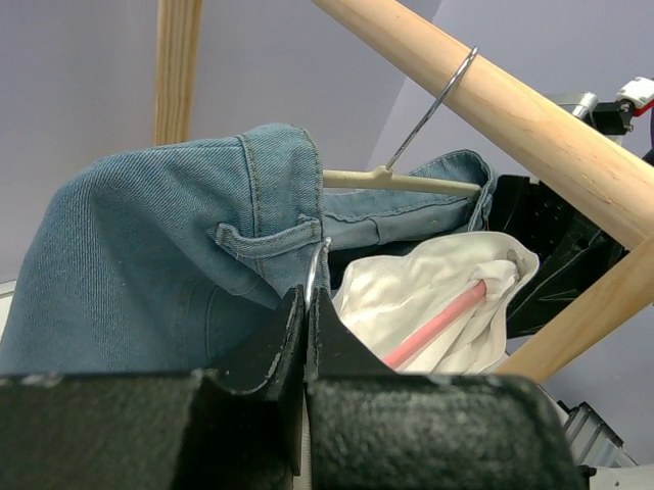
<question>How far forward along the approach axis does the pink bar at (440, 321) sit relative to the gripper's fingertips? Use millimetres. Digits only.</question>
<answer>31</answer>
